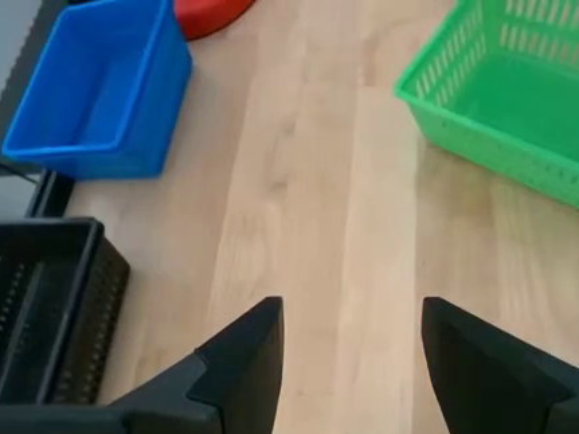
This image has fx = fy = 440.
Q1. Of the blue basket located at (92,126) and the green basket located at (572,92), which is farther away from the fingertips on the gripper?
A1. the blue basket

Q2. Would shifting the black basket located at (18,344) to the right be the way to align it with the stationary gripper? Answer yes or no.
A2. yes

Q3. In image coordinates, must the black basket located at (18,344) move up or down to reach the green basket located at (572,92)?
A3. up

